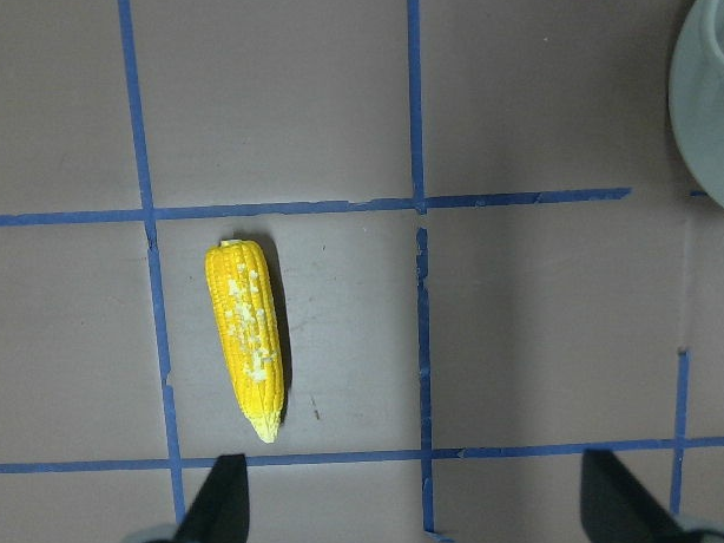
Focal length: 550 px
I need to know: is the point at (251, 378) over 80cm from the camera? No
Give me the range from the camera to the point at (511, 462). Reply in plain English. Close to 52.3cm.
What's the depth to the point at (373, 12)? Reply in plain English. That's 44.9cm.
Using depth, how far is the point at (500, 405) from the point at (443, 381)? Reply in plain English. Straight line: 5.9cm.
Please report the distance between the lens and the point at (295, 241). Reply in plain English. The depth is 48.8cm.
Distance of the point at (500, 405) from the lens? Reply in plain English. 51.2cm or so.
